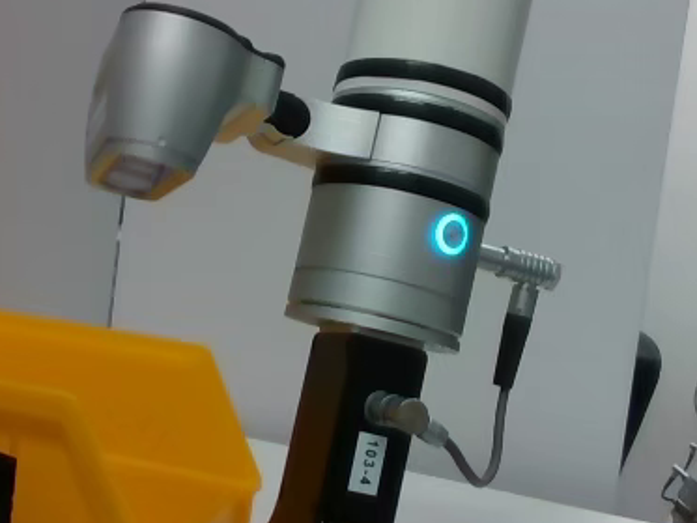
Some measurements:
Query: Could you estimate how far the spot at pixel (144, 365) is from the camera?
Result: ~54.4 cm.
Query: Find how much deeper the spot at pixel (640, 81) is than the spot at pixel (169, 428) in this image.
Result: ~28.1 cm.
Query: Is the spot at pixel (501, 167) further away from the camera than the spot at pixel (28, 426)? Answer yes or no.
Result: Yes.
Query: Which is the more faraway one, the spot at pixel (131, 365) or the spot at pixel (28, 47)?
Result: The spot at pixel (28, 47).
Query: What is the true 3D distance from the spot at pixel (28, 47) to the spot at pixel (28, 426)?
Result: ~39.1 cm.
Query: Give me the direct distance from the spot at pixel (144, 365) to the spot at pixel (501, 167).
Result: ~38.3 cm.
